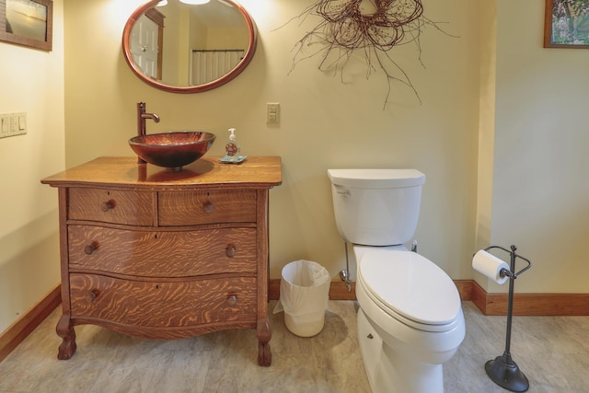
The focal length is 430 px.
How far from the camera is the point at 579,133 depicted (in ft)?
6.91

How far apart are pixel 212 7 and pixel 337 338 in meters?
1.73

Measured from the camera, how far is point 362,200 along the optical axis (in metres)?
2.01

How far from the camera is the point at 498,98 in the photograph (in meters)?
2.08

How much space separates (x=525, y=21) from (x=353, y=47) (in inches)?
32.0

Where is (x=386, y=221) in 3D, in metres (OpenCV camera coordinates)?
(0.43, 0.12, 2.02)

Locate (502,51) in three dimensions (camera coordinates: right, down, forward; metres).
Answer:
(0.99, -0.69, 2.04)

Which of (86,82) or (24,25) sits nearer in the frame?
(24,25)

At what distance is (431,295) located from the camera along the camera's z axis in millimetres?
1496

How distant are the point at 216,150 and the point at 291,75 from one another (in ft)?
1.82

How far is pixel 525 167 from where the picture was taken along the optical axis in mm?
2133

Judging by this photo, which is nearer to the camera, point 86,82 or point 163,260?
point 163,260

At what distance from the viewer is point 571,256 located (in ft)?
7.24

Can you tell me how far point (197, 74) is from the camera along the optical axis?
7.17ft

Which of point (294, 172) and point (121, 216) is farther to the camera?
point (294, 172)

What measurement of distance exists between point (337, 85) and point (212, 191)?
934mm

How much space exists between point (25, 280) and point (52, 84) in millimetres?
963

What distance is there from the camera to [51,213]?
2225 mm

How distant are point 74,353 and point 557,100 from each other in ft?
8.33

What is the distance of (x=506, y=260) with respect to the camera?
87.1 inches

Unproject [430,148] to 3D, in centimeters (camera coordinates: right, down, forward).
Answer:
(72, -25, 227)
